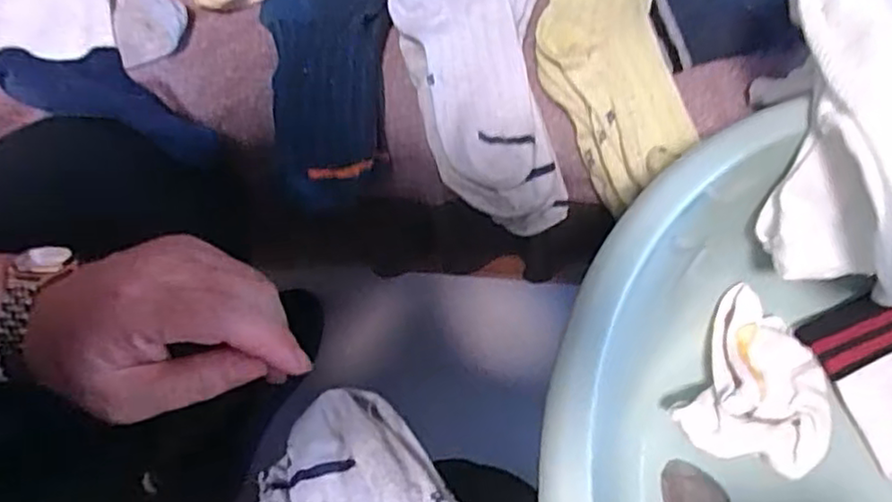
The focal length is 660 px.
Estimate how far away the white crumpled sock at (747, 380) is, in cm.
40.1
